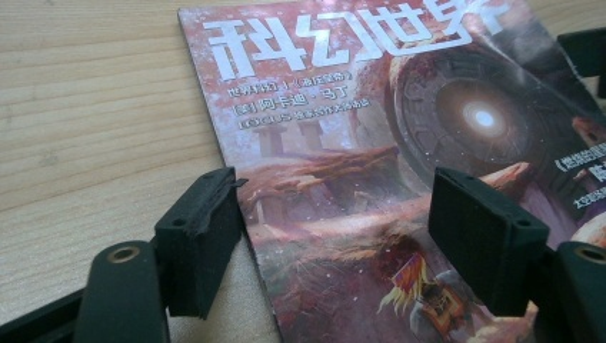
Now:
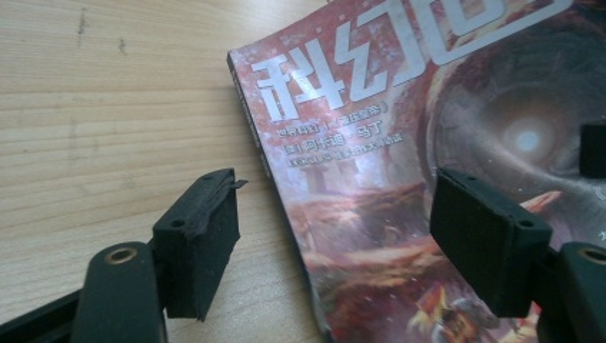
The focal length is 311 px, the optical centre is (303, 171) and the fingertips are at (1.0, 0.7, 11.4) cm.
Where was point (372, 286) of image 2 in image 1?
[334, 260]
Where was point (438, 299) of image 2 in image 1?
[417, 272]
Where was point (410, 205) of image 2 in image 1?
[383, 168]
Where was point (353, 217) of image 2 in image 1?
[315, 182]
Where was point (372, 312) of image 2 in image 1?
[333, 290]
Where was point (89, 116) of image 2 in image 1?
[2, 81]
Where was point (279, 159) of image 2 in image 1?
[227, 122]
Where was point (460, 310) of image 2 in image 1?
[446, 284]
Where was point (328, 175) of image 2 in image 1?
[286, 135]
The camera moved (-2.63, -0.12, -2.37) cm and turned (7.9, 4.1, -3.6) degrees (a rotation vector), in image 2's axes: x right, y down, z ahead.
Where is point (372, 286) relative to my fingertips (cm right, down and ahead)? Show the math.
In image 1: (334, 260)
Lens distortion: small
With the camera's turn undone = (334, 260) rotated by (-7.9, -4.1, 3.6) degrees = (305, 309)
Disparity in x = 305 − 372 = -67 px
Pixels from centre = 305 − 303 = 2 px
Depth = (focal length × move right − pixels from centre × move ahead) ÷ disparity = (311 × (-2.63) − 2 × (-2.37)) ÷ (-67) = (-817.93 − (-4.74)) ÷ (-67) = -813.19 ÷ (-67) = 12.1 cm
Right of the camera = (x − centre x) × depth ÷ focal length = (372 − 303) × 12.1 ÷ 311 = 2.7 cm
Down from the camera = (y − centre y) × depth ÷ focal length = (286 − 171) × 12.1 ÷ 311 = 4.5 cm
From the fingertips = (right, down, depth) − fingertips = (2.7, 4.5, 12.1) − (1.0, 0.7, 11.4) = (1.7, 3.8, 0.7) cm
Would the fingertips close on that exact spot? no
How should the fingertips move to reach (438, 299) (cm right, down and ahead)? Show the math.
In image 1: (417, 272)
Lens distortion: small
With the camera's turn undone = (417, 272) rotated by (-7.9, -4.1, 3.6) degrees = (390, 326)
Disparity in x = 390 − 438 = -48 px
Pixels from centre = 390 − 303 = 87 px
Depth = (focal length × move right − pixels from centre × move ahead) ÷ disparity = (311 × (-2.63) − 87 × (-2.37)) ÷ (-48) = (-817.93 − (-206.19)) ÷ (-48) = -611.74 ÷ (-48) = 12.7 cm
Right of the camera = (x − centre x) × depth ÷ focal length = (438 − 303) × 12.7 ÷ 311 = 5.5 cm
Down from the camera = (y − centre y) × depth ÷ focal length = (299 − 171) × 12.7 ÷ 311 = 5.2 cm
From the fingertips = (right, down, depth) − fingertips = (5.5, 5.2, 12.7) − (1.0, 0.7, 11.4) = (4.5, 4.5, 1.3) cm
Would the fingertips close on that exact spot? no
